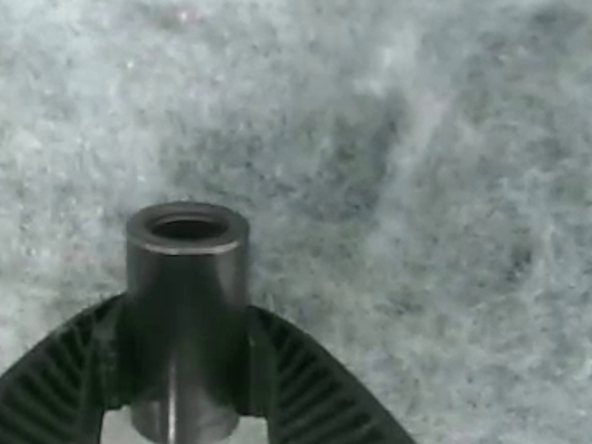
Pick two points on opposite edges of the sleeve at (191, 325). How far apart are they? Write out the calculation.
Actual size ~ 1.9 cm
Opposite edges: (127, 325), (247, 325)
Size in the image = 247 - 127 = 120 px
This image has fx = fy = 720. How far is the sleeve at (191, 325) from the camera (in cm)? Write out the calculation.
Distance = focal length * actual size / size in the image = 720 * 1.9 / 120 = 11.4 cm
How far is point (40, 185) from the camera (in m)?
0.129
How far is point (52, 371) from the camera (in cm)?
10.5
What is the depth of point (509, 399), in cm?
13.9
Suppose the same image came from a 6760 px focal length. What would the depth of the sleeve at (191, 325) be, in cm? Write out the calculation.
Distance = focal length * actual size / size in the image = 6760 * 1.9 / 120 = 107.0 cm
